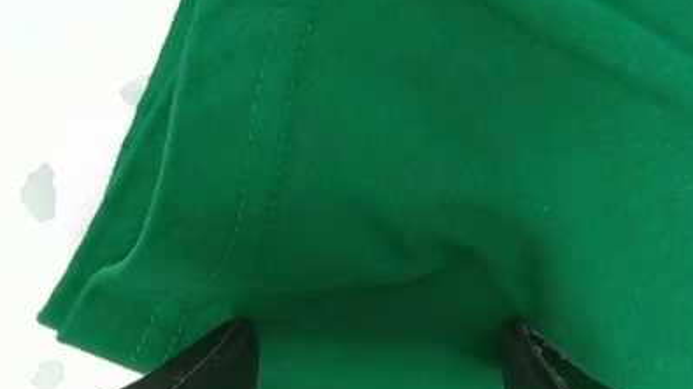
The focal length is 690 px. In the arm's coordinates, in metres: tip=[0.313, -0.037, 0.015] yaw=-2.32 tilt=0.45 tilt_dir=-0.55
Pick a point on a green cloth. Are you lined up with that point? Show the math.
Green cloth: at (600, 69)
Spot straight below the gripper: (380, 321)
Offset right in the picture: about 0.042 m
Offset up in the picture: about 0.057 m
Picture right, in the arm's axes = (cos(yaw), sin(yaw)) = (cos(-2.32), sin(-2.32)) = (-0.681, -0.732)
Picture up, in the arm's axes = (-sin(yaw), cos(yaw)) = (0.732, -0.681)
Move = offset right * picture right + offset up * picture up = 0.042 * (-0.681, -0.732) + 0.057 * (0.732, -0.681) = (0.013, -0.070) m
Target = tip + move = (0.313, -0.037) + (0.013, -0.070) = (0.326, -0.107) m
Length of the move = sqrt(0.013^2 + (-0.070)^2) = 0.071 m
Lined up (within 0.02 m)? 0.071 >= 0.02, so no
